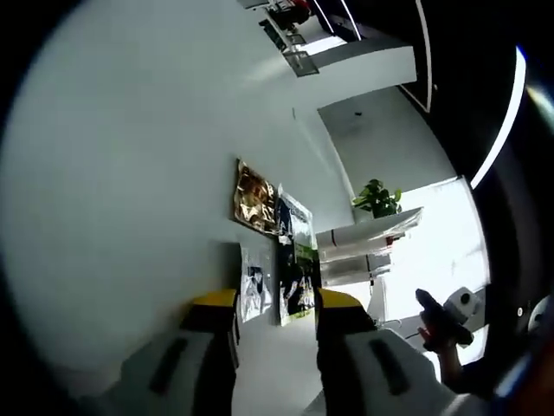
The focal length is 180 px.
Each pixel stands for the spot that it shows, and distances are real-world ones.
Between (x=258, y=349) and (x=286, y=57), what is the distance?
241.5 centimetres

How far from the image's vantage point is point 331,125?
318.8 centimetres

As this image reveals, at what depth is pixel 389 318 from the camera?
180.8 centimetres

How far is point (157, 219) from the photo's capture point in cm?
8.6

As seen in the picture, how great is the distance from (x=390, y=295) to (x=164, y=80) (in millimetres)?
2746

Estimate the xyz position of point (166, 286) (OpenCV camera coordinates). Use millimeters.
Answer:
(-62, 43, 79)

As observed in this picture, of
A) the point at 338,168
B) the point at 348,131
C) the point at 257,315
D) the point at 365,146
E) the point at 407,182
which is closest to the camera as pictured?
the point at 257,315

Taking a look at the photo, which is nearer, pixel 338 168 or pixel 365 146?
pixel 338 168

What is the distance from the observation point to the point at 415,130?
7.621ft

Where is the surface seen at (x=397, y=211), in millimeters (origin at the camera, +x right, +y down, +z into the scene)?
(801, 21, 1061)

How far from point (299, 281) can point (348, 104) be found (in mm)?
3922

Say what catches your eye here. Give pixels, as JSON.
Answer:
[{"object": "white bench", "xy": [113, 191]}]

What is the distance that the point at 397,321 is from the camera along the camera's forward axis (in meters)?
1.66

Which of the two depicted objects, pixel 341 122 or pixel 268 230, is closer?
pixel 268 230

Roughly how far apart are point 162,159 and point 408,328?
9.190 feet

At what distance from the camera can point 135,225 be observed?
7.3cm

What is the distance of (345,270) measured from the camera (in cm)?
24.6

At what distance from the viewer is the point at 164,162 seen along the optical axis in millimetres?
97
